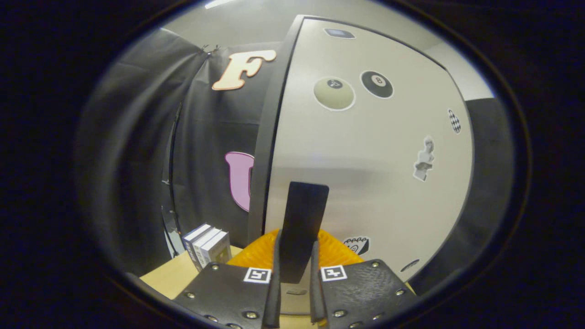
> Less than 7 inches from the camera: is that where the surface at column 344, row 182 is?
Yes.
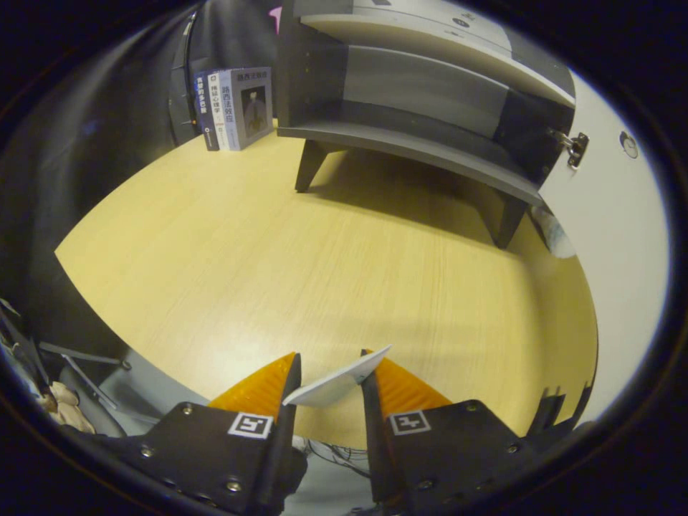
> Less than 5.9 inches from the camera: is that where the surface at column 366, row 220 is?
No.
